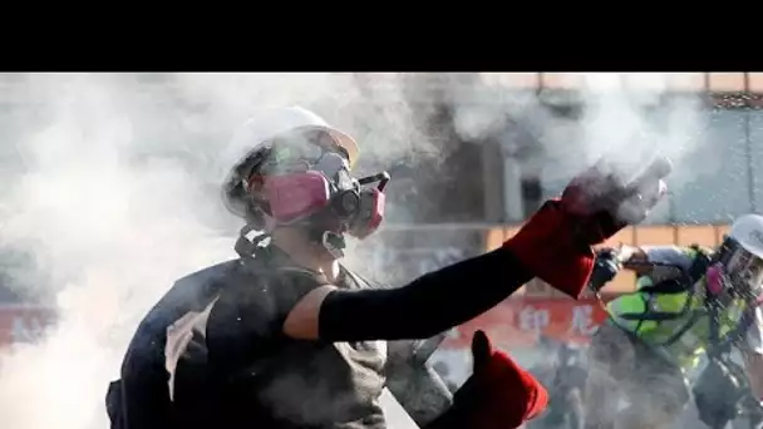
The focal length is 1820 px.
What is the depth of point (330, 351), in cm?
312.1
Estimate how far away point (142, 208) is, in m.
3.861
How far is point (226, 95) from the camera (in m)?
3.791
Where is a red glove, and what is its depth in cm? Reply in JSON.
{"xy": [585, 221], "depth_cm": 286.4}
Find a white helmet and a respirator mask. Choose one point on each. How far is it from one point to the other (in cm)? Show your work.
White helmet: at (257, 151), depth: about 325.3 cm
Respirator mask: at (313, 187), depth: about 315.6 cm
Difference in the image plane: about 12.2 cm
Depth difference = 325.3 - 315.6 = 9.7 cm
Straight-line distance = sqrt(difference in the image plane^2 + depth difference^2) = sqrt(12.2^2 + 9.7^2) = 15.6 cm
